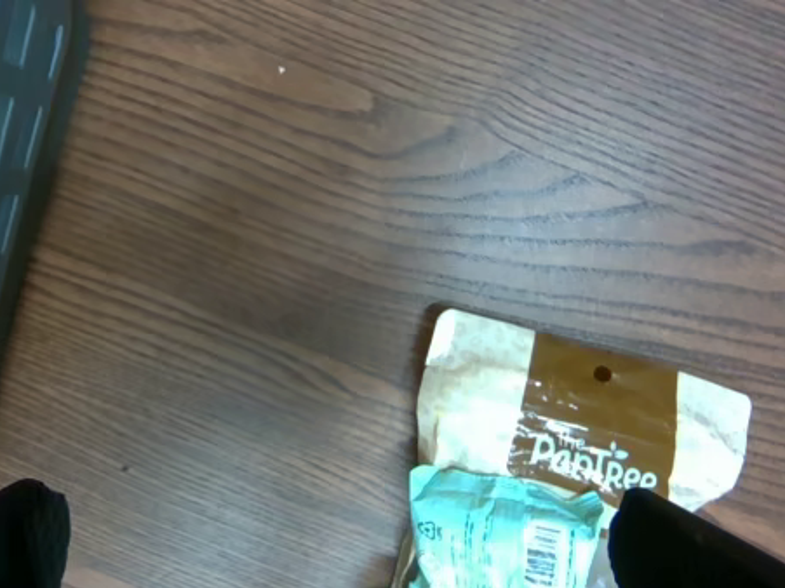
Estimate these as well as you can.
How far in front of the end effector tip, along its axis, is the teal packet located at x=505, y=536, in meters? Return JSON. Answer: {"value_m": 0.100}
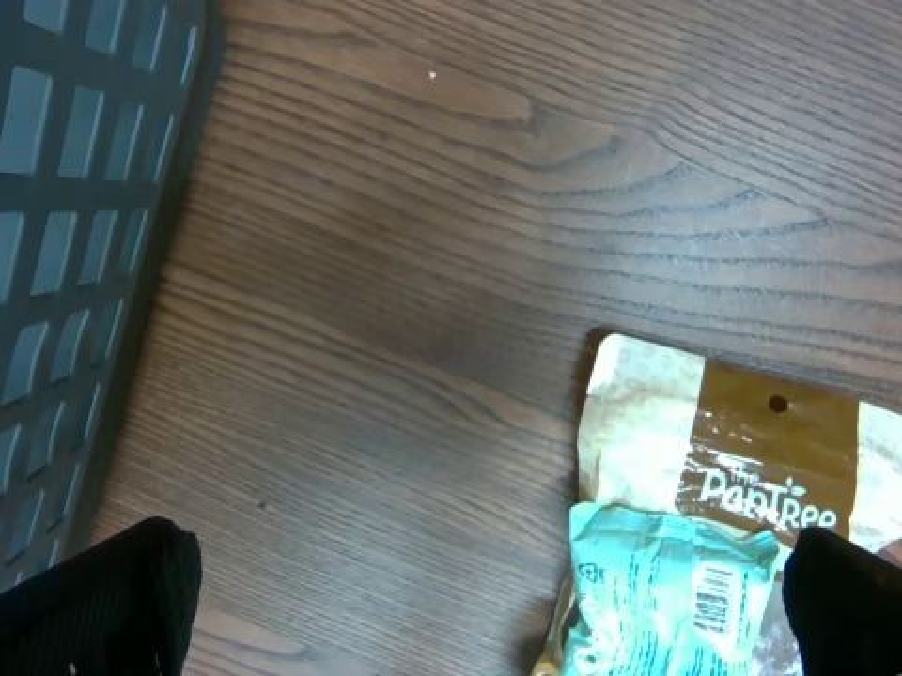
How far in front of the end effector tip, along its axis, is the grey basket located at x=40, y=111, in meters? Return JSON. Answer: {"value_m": 0.090}
